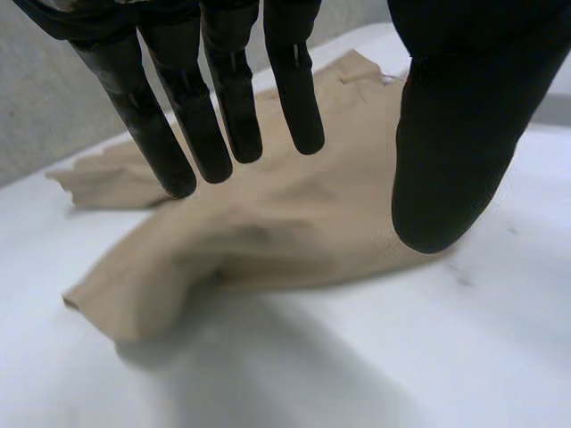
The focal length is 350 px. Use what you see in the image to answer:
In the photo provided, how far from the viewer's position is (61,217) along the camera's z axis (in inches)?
18.77

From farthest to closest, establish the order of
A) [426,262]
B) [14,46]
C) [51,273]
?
[14,46], [51,273], [426,262]

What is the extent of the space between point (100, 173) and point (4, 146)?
0.775 feet

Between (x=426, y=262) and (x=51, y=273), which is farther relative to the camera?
(x=51, y=273)

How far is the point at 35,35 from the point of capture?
56.0 centimetres

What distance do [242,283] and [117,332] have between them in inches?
4.14

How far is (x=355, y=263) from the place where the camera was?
0.911ft

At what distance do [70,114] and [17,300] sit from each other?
1.289 ft

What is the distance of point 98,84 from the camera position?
25.03 inches

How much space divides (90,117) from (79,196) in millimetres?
233

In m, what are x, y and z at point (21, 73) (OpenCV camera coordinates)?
(-0.431, -0.234, 0.566)

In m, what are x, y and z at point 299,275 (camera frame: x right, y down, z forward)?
(0.011, 0.049, 0.290)

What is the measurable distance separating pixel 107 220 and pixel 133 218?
3.9 centimetres

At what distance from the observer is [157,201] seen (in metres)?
0.446

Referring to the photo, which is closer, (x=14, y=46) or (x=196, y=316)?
(x=196, y=316)

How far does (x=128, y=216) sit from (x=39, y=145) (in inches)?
12.39

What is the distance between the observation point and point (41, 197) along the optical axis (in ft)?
1.756

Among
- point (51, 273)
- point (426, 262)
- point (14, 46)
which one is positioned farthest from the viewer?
point (14, 46)

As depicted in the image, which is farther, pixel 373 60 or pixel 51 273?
pixel 373 60

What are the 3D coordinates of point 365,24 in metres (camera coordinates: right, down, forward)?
(0.220, -0.537, 0.969)

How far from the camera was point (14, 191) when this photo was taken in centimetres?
57.4

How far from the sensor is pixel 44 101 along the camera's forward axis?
23.44 inches

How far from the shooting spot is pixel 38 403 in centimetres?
26.3
